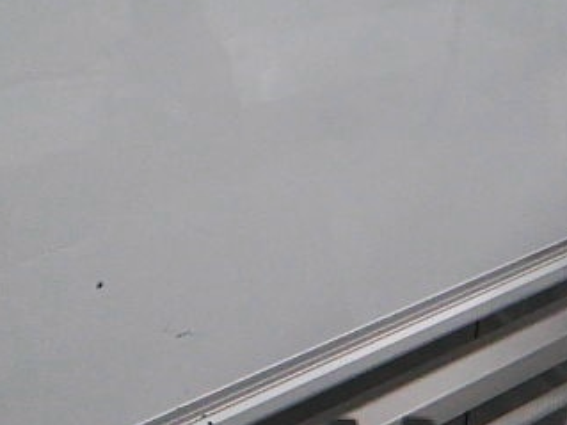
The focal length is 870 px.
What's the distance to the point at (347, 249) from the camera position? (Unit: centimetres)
About 29 centimetres.
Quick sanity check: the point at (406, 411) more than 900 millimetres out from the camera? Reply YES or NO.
NO.
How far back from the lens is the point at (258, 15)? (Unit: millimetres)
About 224 millimetres from the camera.
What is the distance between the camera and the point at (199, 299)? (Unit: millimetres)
Its depth is about 267 millimetres.
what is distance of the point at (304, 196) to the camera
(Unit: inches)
The point at (304, 196) sits about 10 inches away.
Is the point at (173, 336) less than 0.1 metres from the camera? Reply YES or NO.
NO.
